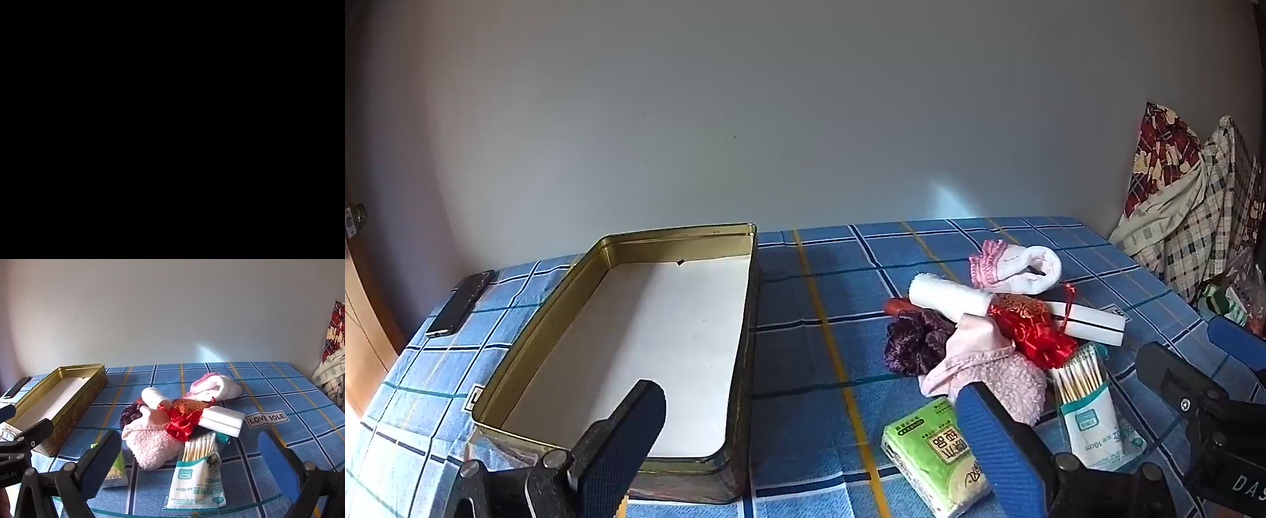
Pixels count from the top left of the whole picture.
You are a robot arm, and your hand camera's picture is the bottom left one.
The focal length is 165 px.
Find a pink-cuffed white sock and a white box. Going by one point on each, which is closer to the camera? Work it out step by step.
Pink-cuffed white sock: at (221, 386), depth ≈ 28.1 cm
White box: at (221, 420), depth ≈ 21.3 cm
Depths: 21.3 < 28.1
Answer: white box
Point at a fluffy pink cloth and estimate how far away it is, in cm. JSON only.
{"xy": [151, 448], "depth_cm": 20.1}
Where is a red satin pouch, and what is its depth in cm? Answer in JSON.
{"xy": [183, 423], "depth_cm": 22.2}
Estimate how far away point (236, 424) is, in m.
0.20
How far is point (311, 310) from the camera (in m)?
0.45
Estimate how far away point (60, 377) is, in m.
0.42
